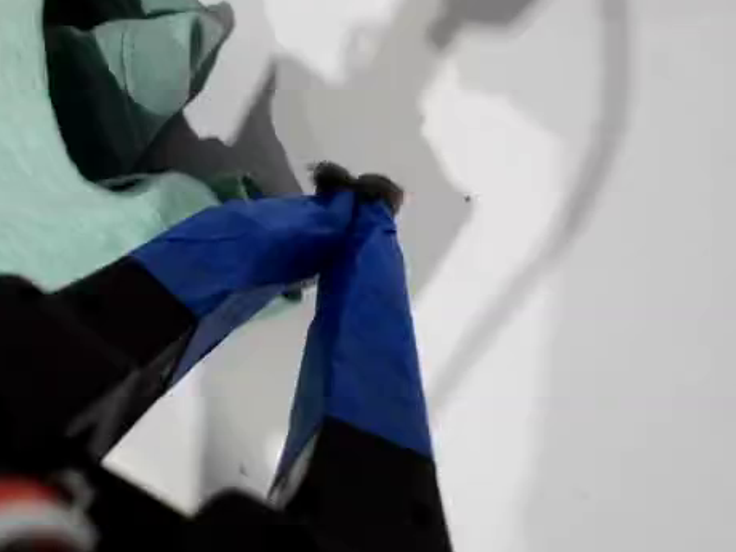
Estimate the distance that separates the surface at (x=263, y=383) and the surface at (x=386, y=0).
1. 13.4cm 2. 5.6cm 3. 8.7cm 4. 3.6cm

1. 13.4cm

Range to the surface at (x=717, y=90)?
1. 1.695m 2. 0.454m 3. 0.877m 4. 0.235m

4. 0.235m

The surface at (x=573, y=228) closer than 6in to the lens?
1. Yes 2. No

2. No

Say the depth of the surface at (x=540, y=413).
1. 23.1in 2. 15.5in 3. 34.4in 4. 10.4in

4. 10.4in

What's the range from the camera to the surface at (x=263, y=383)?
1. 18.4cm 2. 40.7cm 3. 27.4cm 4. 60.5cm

3. 27.4cm

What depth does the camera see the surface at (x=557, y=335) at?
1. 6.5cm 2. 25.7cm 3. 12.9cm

2. 25.7cm

